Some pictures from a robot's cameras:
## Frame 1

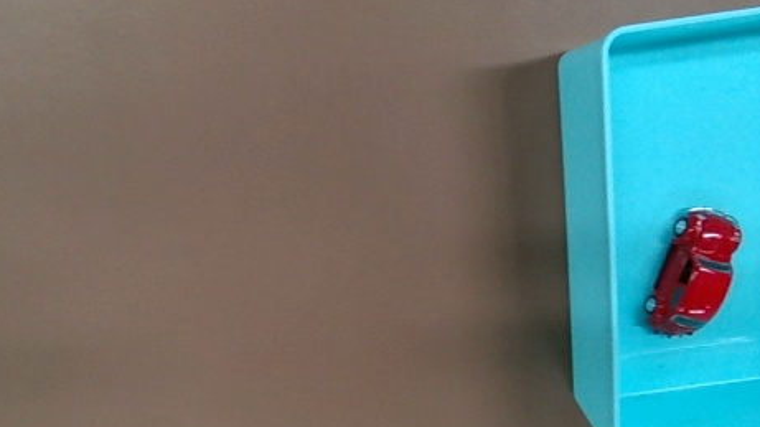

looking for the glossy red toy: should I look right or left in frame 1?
right
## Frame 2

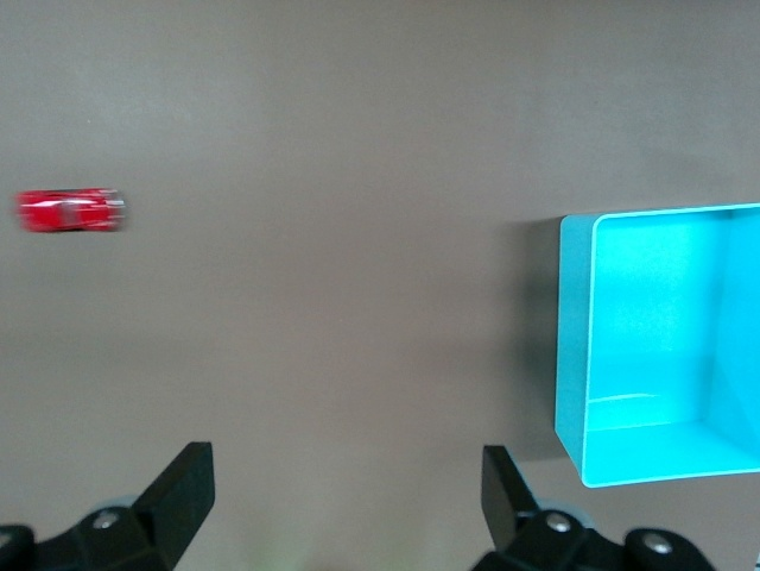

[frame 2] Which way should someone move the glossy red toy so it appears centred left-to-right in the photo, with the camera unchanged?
right
